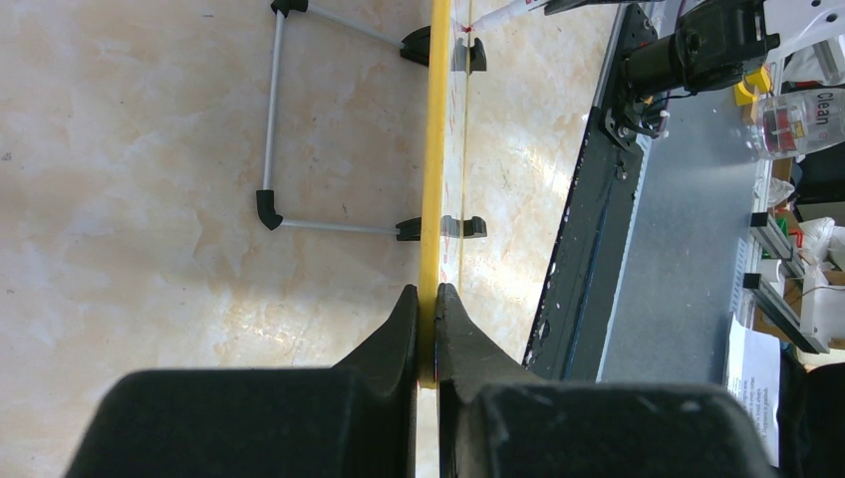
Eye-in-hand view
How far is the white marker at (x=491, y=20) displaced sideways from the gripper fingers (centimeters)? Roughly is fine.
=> right: 4 cm
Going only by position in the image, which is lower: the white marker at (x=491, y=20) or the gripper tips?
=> the gripper tips
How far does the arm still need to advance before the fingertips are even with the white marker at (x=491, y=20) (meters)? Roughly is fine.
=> 0.23 m
